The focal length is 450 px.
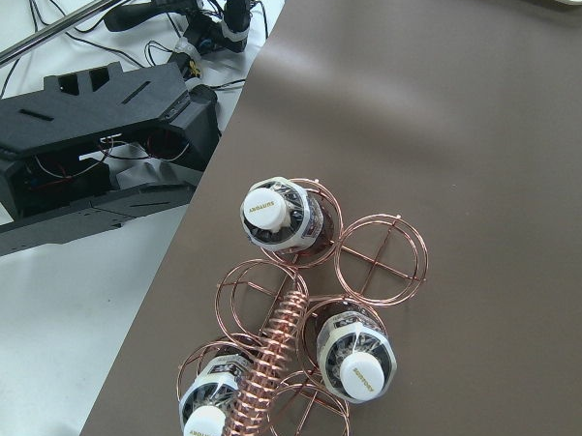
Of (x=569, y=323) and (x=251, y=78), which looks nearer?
(x=569, y=323)

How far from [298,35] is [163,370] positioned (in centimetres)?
45.1

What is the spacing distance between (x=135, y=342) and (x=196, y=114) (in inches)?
11.47

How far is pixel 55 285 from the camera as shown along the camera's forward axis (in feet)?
2.229

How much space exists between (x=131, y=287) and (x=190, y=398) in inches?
13.46

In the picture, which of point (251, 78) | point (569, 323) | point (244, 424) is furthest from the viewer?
point (251, 78)

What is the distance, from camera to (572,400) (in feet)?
1.607

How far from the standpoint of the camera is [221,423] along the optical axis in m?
0.345

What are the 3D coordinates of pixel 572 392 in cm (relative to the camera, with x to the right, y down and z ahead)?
(31.2, 19.3, 49.1)

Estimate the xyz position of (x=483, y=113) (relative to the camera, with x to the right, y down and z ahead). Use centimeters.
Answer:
(23.0, -12.5, 53.8)

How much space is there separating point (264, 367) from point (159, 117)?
339 millimetres

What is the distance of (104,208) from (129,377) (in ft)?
0.690

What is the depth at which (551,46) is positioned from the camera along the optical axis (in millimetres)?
537

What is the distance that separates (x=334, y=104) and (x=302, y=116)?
0.138 feet

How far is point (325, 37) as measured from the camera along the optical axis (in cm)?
57.1

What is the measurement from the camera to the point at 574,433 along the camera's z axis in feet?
1.593

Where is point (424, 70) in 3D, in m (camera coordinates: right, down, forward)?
(0.163, -0.181, 0.552)

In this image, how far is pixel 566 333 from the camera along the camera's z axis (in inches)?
19.64

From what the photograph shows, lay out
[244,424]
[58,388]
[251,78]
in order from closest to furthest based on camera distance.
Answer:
[244,424] < [251,78] < [58,388]

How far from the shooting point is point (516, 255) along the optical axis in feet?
1.689

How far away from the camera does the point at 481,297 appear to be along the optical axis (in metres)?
0.514

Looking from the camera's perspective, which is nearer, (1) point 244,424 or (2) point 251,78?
(1) point 244,424
